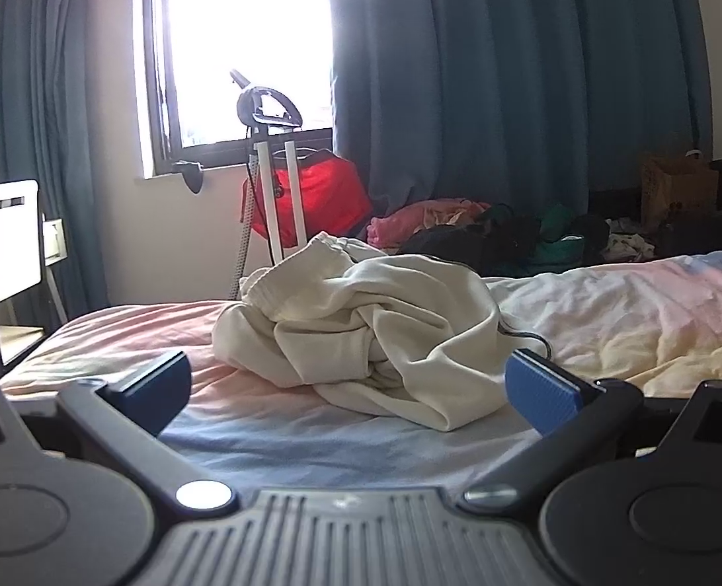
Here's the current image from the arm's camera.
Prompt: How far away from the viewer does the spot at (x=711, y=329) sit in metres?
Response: It's roughly 0.52 m from the lens.

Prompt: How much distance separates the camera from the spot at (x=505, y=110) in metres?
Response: 1.66 m or so.

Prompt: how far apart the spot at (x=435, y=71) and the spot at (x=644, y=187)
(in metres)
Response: That's roughly 0.91 m.

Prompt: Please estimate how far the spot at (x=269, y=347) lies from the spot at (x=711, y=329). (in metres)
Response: The distance is about 0.55 m.

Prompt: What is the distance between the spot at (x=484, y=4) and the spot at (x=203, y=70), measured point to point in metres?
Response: Roughly 1.16 m in a straight line.

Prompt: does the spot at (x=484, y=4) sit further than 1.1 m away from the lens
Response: yes

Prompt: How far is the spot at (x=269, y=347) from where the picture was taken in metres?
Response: Approximately 0.51 m.

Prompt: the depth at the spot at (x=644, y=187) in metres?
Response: 1.62 m, roughly.

